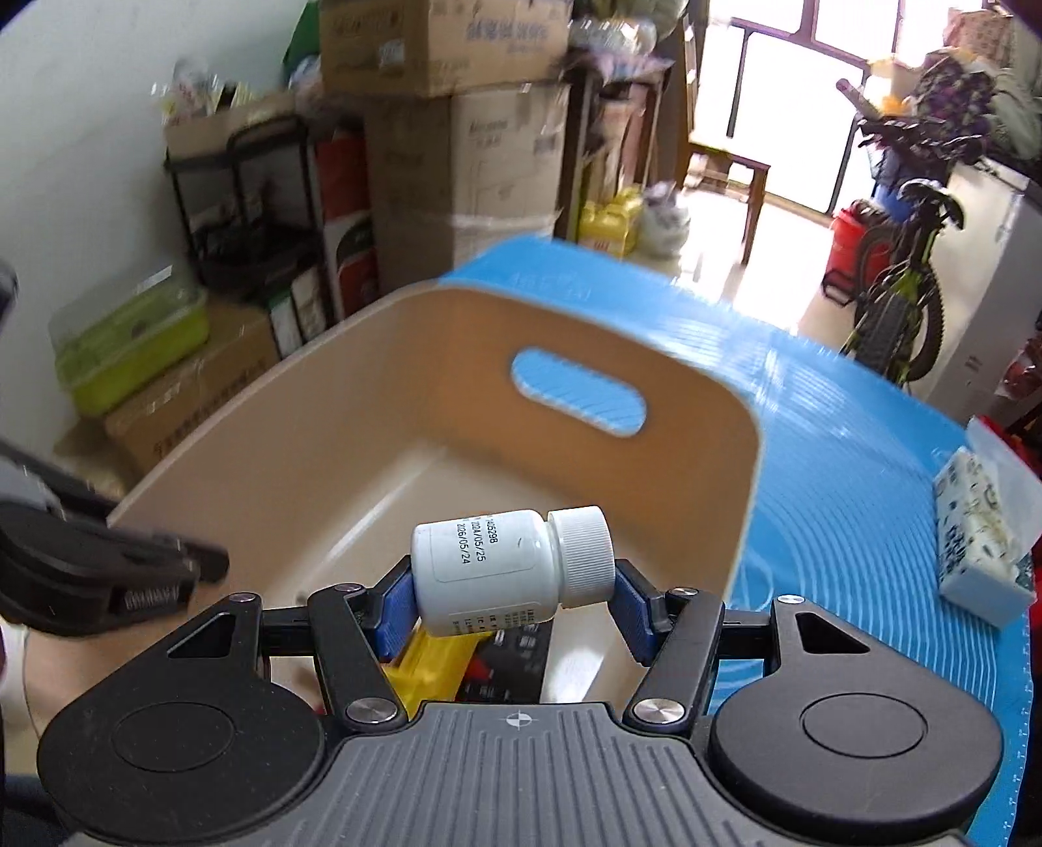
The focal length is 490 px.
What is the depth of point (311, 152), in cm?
77.6
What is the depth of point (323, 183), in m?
0.84
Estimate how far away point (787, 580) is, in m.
0.27
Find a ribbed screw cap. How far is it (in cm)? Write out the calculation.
Position in the image: (585, 556)
Opposite edges: (576, 508), (591, 603)
Size in pixels = √((591 - 576)² + (603 - 508)²) = 96 px
Real size ≈ 2.5 cm
Depth = focal length × real size / size in pixels = 490 × 2.5 / 96 = 12.8 cm
